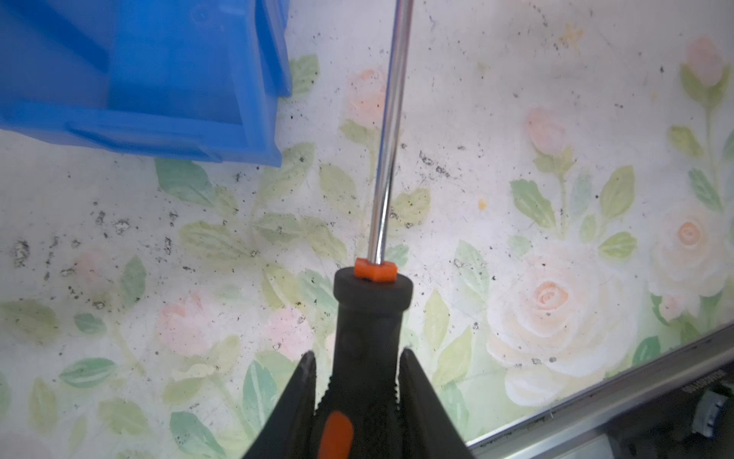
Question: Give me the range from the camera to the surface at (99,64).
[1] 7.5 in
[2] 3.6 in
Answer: 1

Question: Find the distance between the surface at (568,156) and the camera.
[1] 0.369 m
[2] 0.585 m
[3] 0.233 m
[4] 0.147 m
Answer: 3

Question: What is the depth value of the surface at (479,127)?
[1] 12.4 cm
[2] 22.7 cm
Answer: 2

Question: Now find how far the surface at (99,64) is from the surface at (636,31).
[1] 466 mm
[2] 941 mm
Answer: 1

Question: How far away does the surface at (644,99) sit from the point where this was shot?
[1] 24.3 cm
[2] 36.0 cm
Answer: 1

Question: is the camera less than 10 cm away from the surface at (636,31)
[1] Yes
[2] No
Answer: 2

